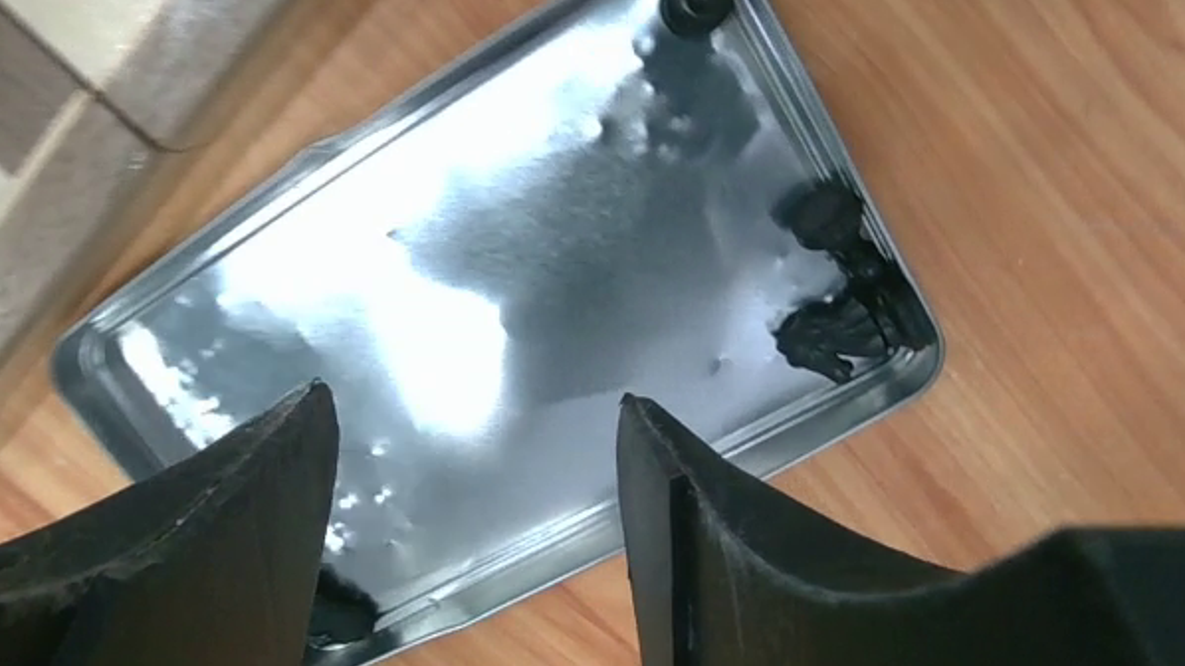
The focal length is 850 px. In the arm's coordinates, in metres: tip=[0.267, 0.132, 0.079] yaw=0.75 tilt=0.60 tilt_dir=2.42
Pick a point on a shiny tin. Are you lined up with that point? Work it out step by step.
Shiny tin: pixel (508, 230)
Spot straight below the gripper: (502, 307)
Offset right in the image ≈ 0.001 m
Offset up in the image ≈ 0.019 m
Image right, in the arm's axes = (cos(yaw), sin(yaw)) = (cos(0.75), sin(0.75)) = (0.732, 0.682)
Image up, in the arm's axes = (-sin(yaw), cos(yaw)) = (-0.682, 0.732)
Move = offset right * image right + offset up * image up = 0.001 * (0.732, 0.682) + 0.019 * (-0.682, 0.732) = (-0.012, 0.015) m
Target = tip + move = (0.267, 0.132) + (-0.012, 0.015) = (0.255, 0.147) m
Length of the move = sqrt((-0.012)^2 + 0.015^2) = 0.019 m
Lined up (within 0.02 m)? 0.019 < 0.02, so yes
